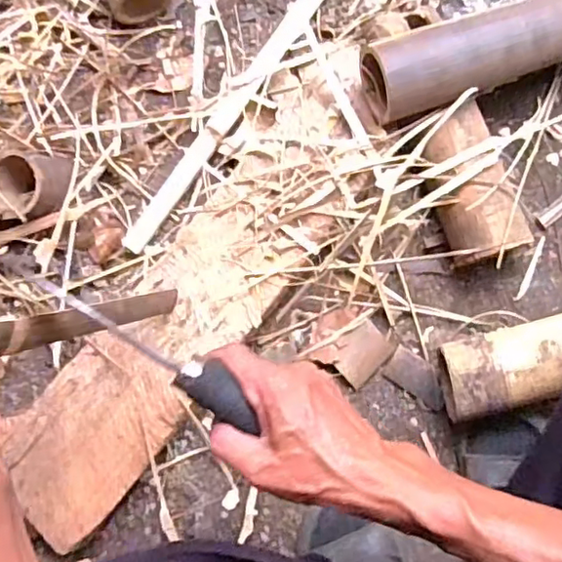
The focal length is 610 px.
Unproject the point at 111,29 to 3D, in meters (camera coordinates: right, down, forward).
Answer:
(-0.200, -0.300, 0.721)

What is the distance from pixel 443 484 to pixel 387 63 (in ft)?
1.220

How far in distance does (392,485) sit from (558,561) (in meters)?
0.095

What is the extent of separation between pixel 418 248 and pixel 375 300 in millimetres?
74

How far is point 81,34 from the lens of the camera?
0.715 m

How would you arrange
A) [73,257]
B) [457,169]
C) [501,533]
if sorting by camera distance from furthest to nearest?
[73,257]
[457,169]
[501,533]

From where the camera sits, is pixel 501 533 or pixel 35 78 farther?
pixel 35 78

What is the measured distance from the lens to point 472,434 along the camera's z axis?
2.085 ft

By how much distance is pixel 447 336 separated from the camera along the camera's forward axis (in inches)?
25.96

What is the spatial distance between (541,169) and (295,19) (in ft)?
1.105

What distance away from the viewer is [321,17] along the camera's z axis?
69.4 centimetres

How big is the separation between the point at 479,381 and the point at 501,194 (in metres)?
0.192

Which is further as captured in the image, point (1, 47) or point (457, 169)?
point (1, 47)

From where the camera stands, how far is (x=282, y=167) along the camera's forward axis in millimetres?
620

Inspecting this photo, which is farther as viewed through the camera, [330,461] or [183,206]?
[183,206]

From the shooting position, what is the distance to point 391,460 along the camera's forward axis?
1.235ft

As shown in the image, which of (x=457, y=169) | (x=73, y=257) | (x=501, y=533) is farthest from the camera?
(x=73, y=257)

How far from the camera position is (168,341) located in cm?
62.5

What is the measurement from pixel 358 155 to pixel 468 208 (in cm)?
12.3

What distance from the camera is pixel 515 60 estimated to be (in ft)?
1.926

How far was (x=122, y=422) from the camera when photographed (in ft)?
2.074

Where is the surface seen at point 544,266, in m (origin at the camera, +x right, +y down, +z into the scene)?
(0.296, -0.016, 0.660)

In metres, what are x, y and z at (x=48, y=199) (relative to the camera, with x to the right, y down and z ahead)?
(-0.244, -0.088, 0.665)
